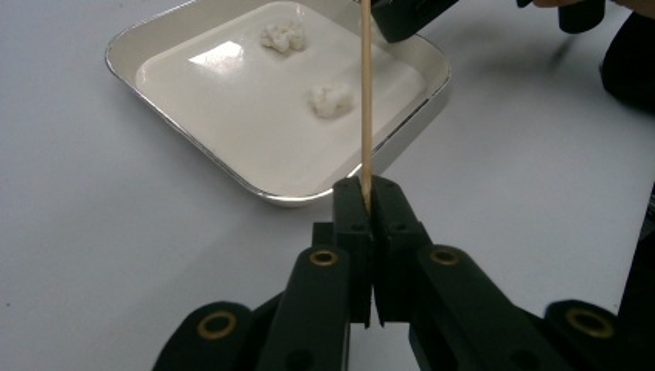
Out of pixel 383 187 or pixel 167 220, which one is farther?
pixel 167 220

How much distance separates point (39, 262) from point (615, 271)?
9.74 inches

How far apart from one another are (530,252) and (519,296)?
24 millimetres

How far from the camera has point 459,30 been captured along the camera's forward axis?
0.256m

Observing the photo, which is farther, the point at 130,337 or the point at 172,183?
the point at 172,183

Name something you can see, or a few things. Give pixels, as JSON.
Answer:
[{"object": "thin wooden stick", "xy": [366, 93]}]

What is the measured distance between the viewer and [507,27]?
267mm

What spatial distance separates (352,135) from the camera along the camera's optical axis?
18.1cm

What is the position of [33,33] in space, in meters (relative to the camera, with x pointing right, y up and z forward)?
(-0.176, 0.091, 0.200)

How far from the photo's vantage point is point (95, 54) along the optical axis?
0.196 metres

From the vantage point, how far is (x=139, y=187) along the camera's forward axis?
152 mm

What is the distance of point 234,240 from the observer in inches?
5.63

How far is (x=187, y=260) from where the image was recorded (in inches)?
5.36

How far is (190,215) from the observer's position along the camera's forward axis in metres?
0.147

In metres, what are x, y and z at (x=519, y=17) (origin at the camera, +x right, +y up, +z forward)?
(0.160, 0.140, 0.277)

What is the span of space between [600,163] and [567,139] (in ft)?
0.069

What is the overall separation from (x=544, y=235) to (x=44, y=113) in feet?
0.840

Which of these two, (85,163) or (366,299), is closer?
(366,299)
